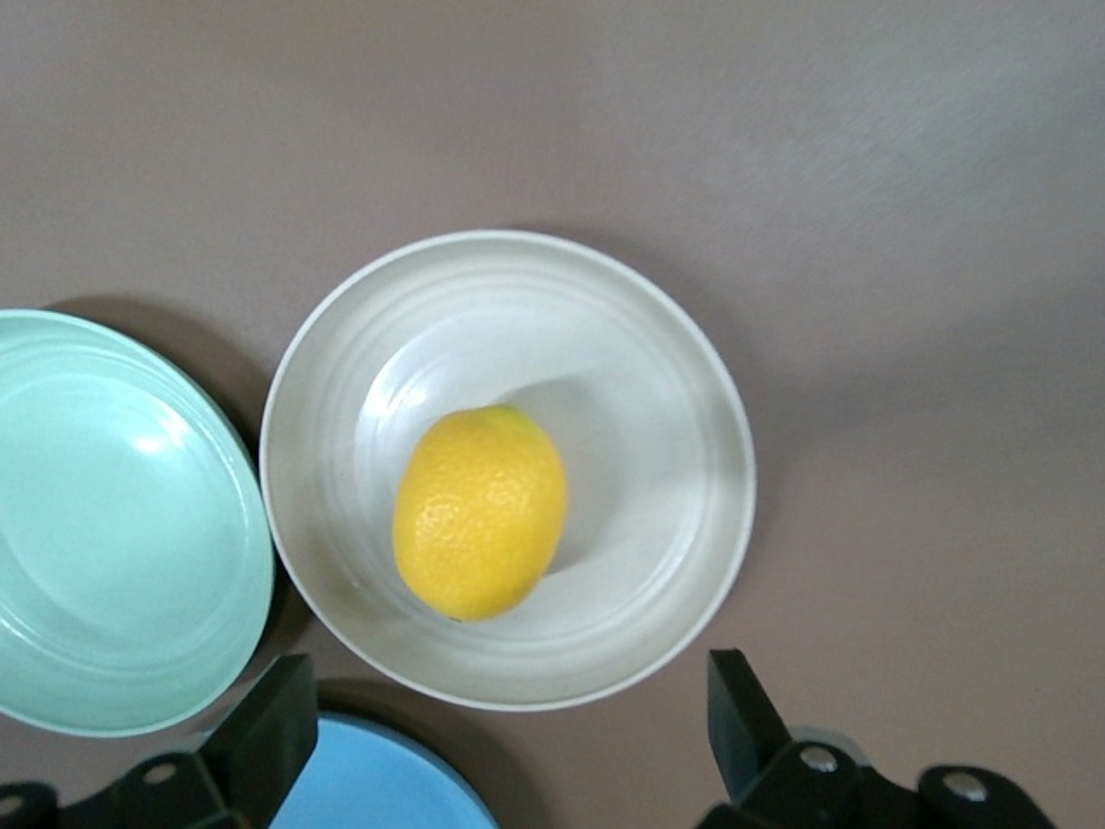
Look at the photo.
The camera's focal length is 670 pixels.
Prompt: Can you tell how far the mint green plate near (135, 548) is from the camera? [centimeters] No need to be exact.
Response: 32 cm

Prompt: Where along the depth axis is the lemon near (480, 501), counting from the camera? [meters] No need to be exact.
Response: 0.23 m

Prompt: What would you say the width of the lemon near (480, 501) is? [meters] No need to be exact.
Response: 0.06 m

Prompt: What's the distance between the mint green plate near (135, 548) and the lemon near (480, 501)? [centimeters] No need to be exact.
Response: 20 cm

